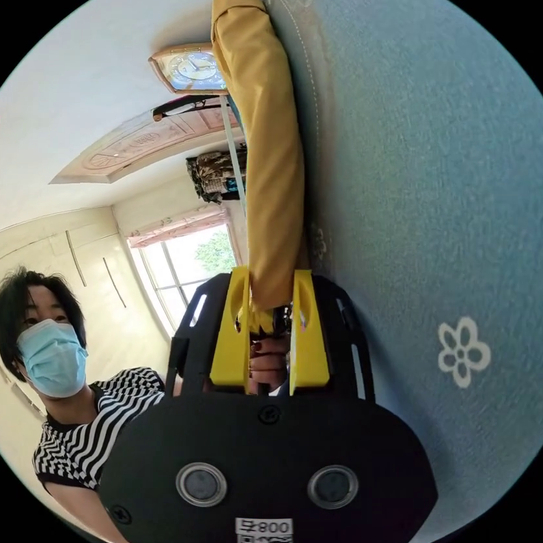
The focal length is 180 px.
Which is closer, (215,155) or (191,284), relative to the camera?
(215,155)

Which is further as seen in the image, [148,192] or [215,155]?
[148,192]

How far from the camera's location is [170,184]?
2.939 m

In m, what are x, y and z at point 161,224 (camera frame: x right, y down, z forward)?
(-2.215, -0.955, 3.212)

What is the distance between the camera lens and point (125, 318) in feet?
10.007

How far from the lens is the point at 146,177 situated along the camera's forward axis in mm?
2295

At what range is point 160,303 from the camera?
13.504 ft

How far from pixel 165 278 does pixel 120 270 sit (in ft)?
3.581

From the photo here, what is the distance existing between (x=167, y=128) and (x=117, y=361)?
383.6 centimetres

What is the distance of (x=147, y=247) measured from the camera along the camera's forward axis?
3575mm

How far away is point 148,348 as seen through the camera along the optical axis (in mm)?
3517

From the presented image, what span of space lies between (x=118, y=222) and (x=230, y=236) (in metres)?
2.629

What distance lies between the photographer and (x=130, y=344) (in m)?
2.978

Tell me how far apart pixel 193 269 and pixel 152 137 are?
9.725ft

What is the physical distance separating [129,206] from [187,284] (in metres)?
2.200

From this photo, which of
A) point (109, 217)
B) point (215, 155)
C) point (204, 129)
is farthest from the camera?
point (109, 217)

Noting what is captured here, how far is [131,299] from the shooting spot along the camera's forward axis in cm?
339.7

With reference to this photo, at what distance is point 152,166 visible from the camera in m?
1.967

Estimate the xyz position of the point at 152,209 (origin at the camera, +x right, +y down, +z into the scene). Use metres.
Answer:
(-2.408, -1.251, 3.106)

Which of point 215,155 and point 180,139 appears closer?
point 180,139

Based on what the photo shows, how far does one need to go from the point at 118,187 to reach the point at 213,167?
1750 mm

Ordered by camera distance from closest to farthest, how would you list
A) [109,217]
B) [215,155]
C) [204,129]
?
[204,129]
[215,155]
[109,217]

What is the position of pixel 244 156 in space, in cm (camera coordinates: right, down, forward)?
(-34.0, -146.8, 205.9)
